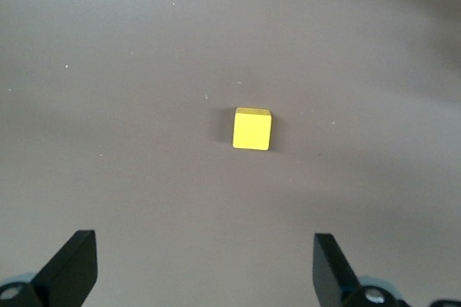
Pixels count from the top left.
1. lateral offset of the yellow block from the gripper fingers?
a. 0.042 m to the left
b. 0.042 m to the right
b. 0.042 m to the right
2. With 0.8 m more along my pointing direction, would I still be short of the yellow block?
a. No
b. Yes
a. No
